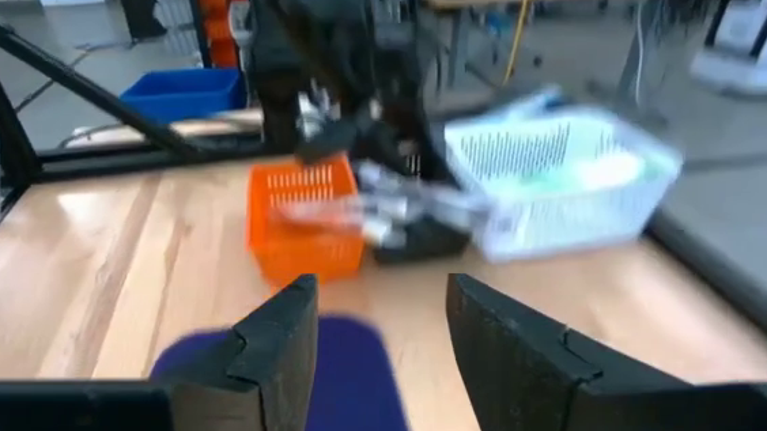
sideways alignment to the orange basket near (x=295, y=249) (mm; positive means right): -48
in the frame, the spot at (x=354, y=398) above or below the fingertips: below
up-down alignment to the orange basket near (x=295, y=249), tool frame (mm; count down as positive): 109
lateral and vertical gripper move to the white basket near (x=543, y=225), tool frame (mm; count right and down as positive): (181, 97)
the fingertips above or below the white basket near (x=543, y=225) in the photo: below
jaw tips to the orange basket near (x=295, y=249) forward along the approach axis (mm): 259
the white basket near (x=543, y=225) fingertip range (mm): 352
